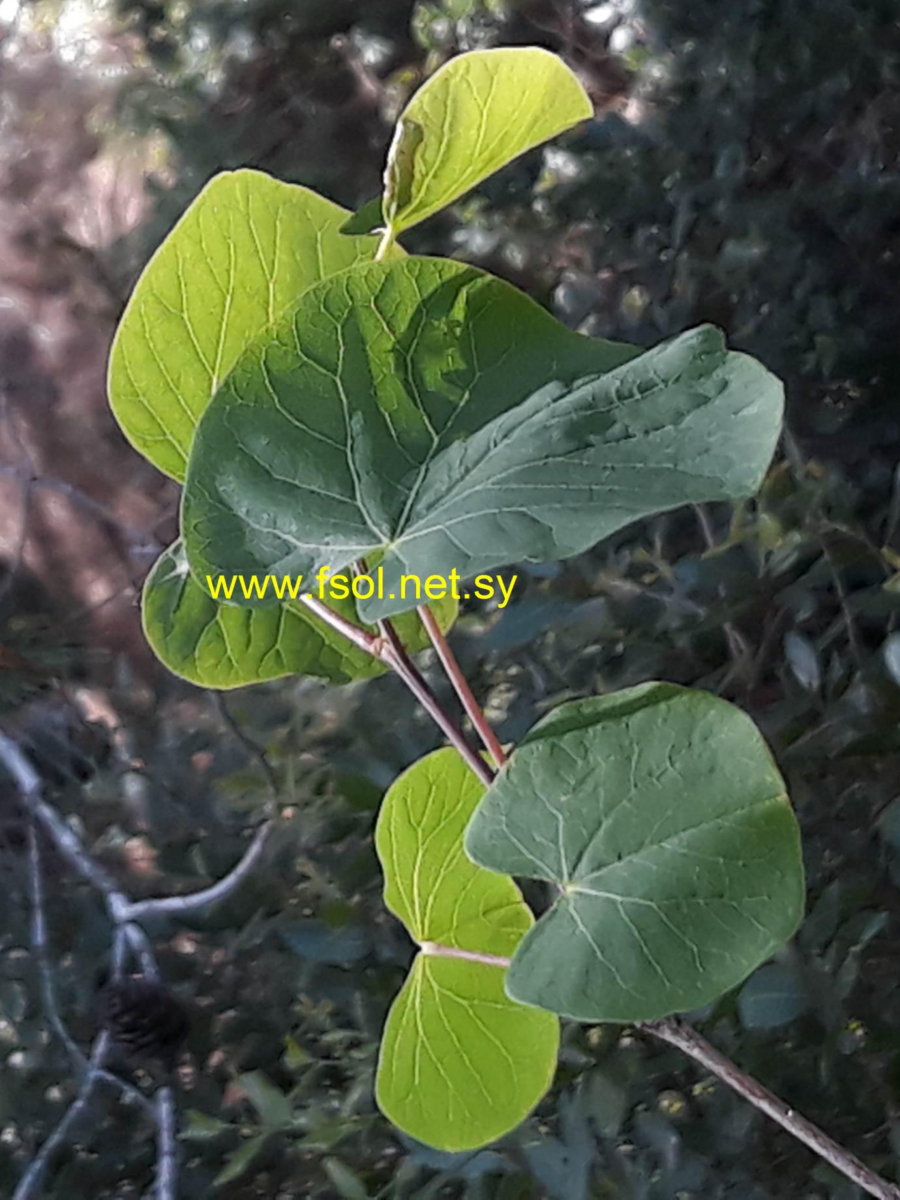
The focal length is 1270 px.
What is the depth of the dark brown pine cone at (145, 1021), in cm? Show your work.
Edges: (100, 1017), (191, 1017)
Physical size ≈ 4.9 cm
Size in the image = 191 - 100 = 91 px
Depth = focal length × physical size / size in the image = 1270 × 4.9 / 91 = 68.4 cm
